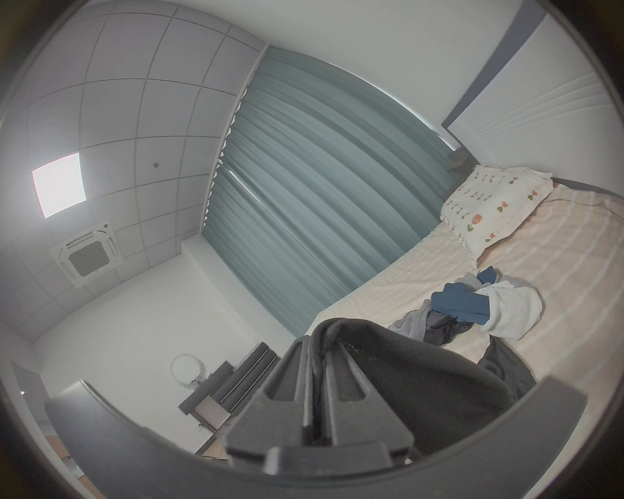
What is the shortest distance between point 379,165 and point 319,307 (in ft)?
6.11

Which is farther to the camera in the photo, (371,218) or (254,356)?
(254,356)

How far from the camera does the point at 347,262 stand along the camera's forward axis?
179.5 cm

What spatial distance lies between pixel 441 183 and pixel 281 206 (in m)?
1.63

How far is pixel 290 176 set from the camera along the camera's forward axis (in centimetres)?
171.1

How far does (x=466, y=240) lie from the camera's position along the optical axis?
53.5cm

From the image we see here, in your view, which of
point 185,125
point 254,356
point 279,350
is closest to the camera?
point 185,125

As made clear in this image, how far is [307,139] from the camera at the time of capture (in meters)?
1.47

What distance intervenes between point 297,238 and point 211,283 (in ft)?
6.15

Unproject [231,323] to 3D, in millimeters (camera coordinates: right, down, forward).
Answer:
(-1469, 1348, 2754)

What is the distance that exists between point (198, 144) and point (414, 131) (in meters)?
2.40

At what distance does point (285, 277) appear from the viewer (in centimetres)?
233.8

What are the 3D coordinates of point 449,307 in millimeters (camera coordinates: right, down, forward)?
(373, 156, 360)

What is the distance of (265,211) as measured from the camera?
2060 millimetres

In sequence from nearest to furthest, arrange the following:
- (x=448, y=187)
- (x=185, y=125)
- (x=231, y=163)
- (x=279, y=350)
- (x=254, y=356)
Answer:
(x=448, y=187)
(x=185, y=125)
(x=231, y=163)
(x=254, y=356)
(x=279, y=350)

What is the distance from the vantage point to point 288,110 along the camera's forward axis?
1412 millimetres

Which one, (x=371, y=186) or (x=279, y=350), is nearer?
(x=371, y=186)

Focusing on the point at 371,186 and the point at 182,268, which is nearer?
the point at 371,186

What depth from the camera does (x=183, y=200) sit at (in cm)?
214.0

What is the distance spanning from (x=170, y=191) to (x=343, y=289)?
2.67 metres

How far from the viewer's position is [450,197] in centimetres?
83.6

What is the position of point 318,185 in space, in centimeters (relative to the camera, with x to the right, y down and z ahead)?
(7.1, -63.9, 160.9)

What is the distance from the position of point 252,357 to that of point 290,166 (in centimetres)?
274.9
